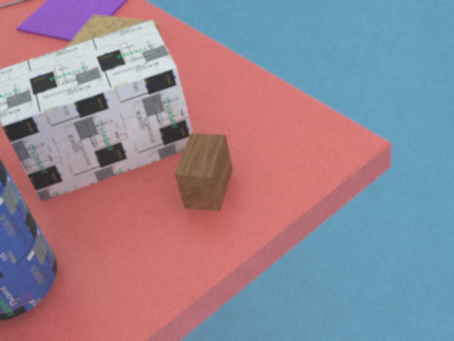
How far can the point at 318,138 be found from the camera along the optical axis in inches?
20.32

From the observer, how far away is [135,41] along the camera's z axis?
0.502 meters

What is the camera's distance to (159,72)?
0.472 m

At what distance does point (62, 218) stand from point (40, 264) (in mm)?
70

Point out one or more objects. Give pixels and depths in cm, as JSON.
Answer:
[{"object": "block", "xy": [204, 172], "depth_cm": 45.9}]

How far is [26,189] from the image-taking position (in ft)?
1.725

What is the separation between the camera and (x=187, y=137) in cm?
52.0

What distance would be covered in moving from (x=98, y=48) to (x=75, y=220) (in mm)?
130

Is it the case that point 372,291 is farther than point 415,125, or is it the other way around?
point 415,125

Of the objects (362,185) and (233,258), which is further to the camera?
(362,185)

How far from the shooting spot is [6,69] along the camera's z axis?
502 millimetres

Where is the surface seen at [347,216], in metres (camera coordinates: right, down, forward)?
(0.225, 0.086, 1.251)

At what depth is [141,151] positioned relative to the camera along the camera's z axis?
513 mm

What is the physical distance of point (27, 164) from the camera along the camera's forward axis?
485 millimetres

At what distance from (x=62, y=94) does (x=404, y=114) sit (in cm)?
106.8

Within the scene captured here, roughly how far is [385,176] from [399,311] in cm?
30.3

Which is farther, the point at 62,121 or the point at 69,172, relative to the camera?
the point at 69,172

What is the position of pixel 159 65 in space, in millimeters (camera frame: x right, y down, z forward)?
(-48, -75, 476)
